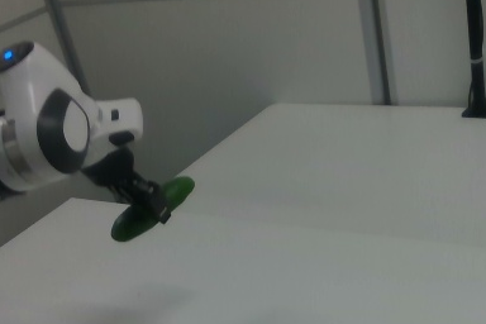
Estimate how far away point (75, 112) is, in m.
0.97
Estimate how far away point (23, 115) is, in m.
0.93
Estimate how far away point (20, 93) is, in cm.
93.9
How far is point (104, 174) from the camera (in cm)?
110.4
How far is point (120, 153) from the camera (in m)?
1.10
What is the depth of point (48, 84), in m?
0.96
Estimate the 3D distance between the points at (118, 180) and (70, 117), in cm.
17.4
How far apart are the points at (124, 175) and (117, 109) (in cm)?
9.9
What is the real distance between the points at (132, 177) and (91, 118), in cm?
12.0
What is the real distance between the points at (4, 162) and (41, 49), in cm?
15.3
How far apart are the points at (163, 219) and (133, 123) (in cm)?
20.2
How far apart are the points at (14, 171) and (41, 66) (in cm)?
13.6
